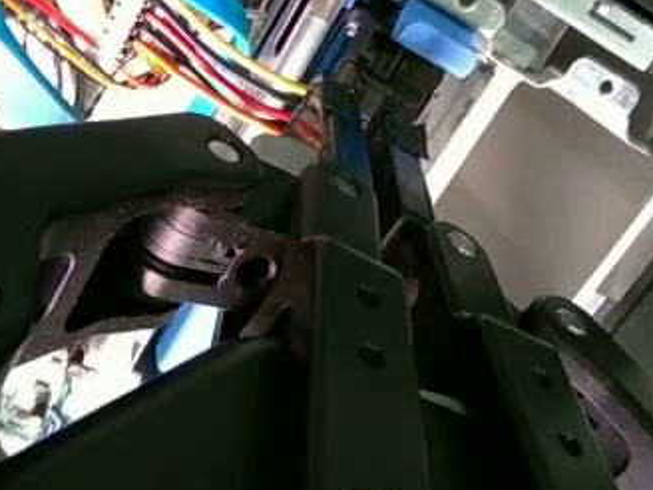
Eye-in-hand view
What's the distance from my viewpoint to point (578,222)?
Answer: Estimated at 206 mm.
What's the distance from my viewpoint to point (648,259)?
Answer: Estimated at 171 mm.
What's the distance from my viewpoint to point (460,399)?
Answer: Estimated at 101 mm.
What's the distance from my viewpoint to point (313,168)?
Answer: Estimated at 121 mm.
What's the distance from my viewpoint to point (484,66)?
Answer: Estimated at 166 mm.
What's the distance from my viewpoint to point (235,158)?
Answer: Estimated at 112 mm.
